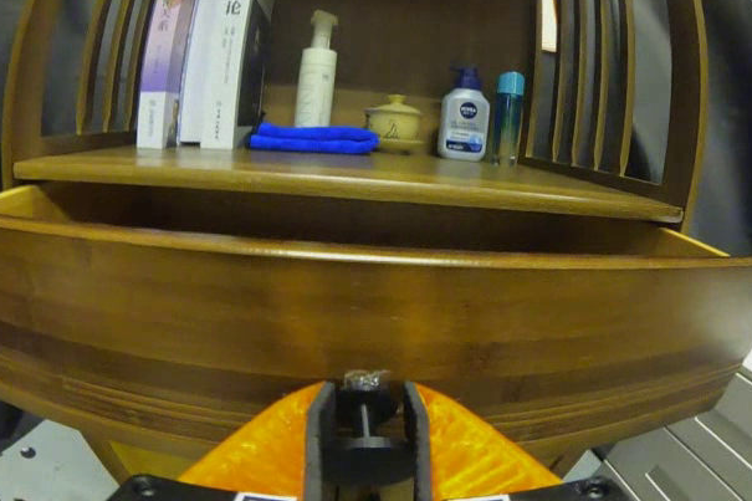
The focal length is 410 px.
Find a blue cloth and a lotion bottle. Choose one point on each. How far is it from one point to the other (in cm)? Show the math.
Blue cloth: pixel (328, 139), depth ≈ 41.0 cm
Lotion bottle: pixel (317, 65), depth ≈ 43.3 cm
Gap across the image ≈ 11.3 cm
Depth gap = 43.3 − 41.0 = 2.3 cm
Total distance = √(gap across the image² + depth gap²) = √(11.3² + 2.3²) = 11.5 cm
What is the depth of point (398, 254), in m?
0.135
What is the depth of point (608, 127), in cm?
37.6
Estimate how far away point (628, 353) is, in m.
0.156
